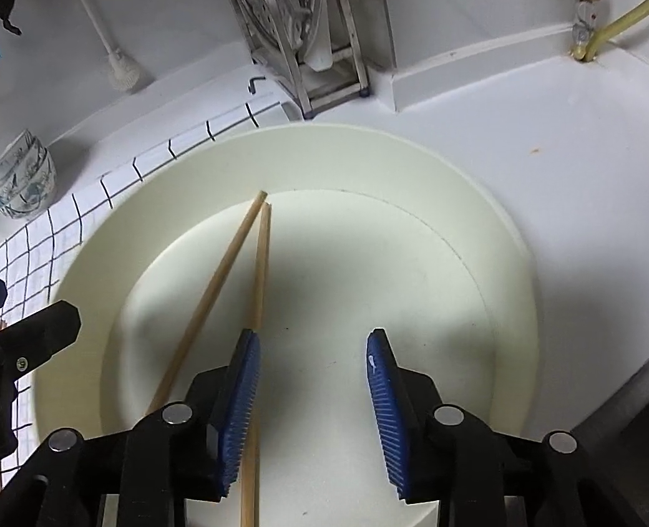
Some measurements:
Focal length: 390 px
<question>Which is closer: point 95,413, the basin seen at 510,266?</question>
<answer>the basin seen at 510,266</answer>
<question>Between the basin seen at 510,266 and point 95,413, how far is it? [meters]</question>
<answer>about 0.271 m</answer>
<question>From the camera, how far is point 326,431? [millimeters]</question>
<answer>about 189 mm</answer>
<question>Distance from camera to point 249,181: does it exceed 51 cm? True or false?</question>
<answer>false</answer>
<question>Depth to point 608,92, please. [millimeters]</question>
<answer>about 329 mm</answer>
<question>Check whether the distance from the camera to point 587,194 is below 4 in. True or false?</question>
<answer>false</answer>
